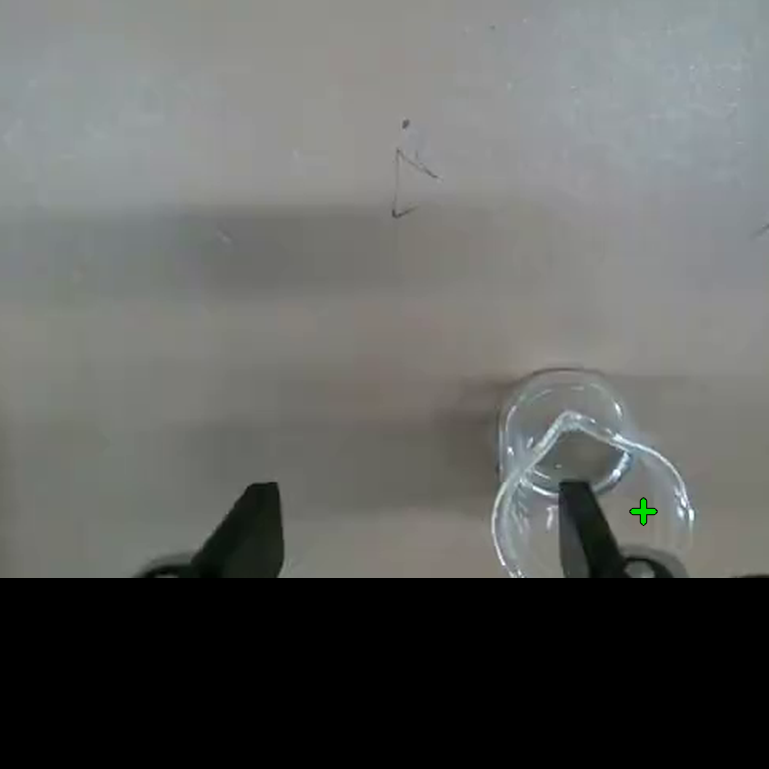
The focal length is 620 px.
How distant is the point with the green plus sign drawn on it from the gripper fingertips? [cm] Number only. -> 9.9
